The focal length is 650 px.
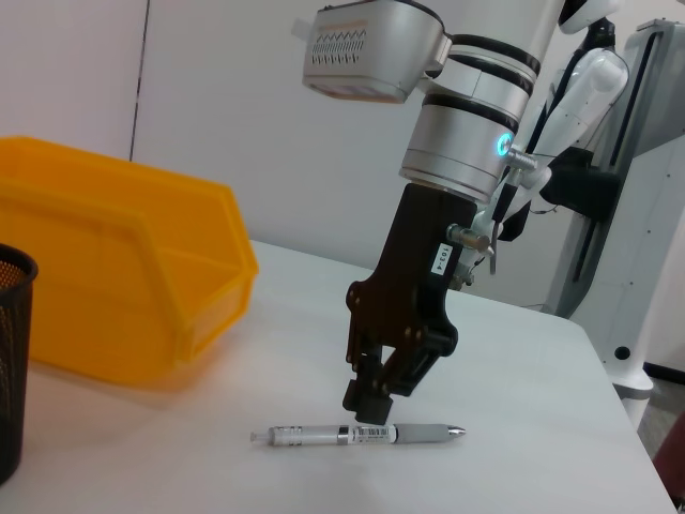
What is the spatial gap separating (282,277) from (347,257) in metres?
0.156

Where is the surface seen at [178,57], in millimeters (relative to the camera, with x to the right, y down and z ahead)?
(-196, -253, 820)

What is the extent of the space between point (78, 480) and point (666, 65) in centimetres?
200.1

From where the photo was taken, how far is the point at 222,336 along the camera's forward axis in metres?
0.529

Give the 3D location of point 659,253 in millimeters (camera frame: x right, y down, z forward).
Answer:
(968, -20, 1967)

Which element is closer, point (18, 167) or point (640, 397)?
point (18, 167)

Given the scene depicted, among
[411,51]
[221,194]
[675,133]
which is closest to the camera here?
[411,51]

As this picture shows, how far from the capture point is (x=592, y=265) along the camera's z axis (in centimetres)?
204.7

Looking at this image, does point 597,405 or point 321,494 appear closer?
point 321,494

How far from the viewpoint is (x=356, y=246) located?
0.834 meters

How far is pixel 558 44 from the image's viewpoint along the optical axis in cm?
230.1

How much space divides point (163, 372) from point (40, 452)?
8.5cm

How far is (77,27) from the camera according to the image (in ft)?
2.232

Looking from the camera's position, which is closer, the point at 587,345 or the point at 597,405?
the point at 597,405

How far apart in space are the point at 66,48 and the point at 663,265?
1.828 meters

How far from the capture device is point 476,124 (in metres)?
0.339

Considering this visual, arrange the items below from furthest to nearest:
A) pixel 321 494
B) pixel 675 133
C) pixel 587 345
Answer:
pixel 675 133
pixel 587 345
pixel 321 494

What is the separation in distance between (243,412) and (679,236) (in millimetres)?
1880

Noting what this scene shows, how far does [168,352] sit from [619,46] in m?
2.458

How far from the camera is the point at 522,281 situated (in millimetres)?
2558

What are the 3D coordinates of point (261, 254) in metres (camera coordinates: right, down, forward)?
(-0.087, -0.007, 0.772)

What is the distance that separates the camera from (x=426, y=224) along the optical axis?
1.143ft

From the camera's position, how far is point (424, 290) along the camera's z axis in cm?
34.9
